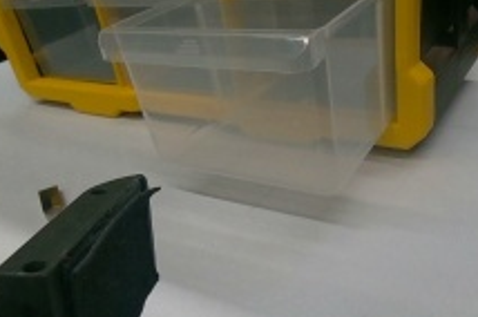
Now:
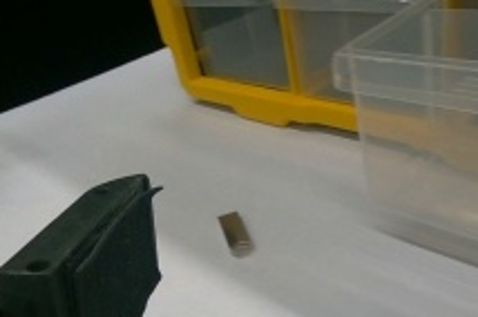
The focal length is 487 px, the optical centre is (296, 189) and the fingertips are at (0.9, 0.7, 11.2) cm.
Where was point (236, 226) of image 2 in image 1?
[54, 197]
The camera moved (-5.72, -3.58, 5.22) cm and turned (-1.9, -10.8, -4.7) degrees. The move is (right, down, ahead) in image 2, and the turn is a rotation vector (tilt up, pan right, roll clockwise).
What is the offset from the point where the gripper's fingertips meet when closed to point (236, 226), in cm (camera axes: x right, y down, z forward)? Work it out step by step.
Match in image 1: (54, 197)
Lens distortion: small
Corrected for the turn = (54, 197) rotated by (1.9, 10.8, 4.7) degrees = (160, 166)
Shift in x = 160 - 236 = -76 px
Pixels from centre = 160 - 296 = -136 px
Depth = (focal length * move right - pixels from centre * move ahead) / shift = (487 * (-5.72) - (-136) * 5.22) / (-76) = (-2785.64 - (-709.92)) / (-76) = -2075.72 / (-76) = 27.3 cm
Right of the camera = (x - centre x) * depth / focal length = (236 - 296) * 27.3 / 487 = -3.4 cm
Down from the camera = (y - centre y) * depth / focal length = (226 - 189) * 27.3 / 487 = 2.1 cm
From the fingertips = (right, down, depth) - fingertips = (-3.4, 2.1, 27.3) - (0.9, 0.7, 11.2) = (-4.3, 1.4, 16.1) cm
If I closed now, would that point be between the fingertips? no
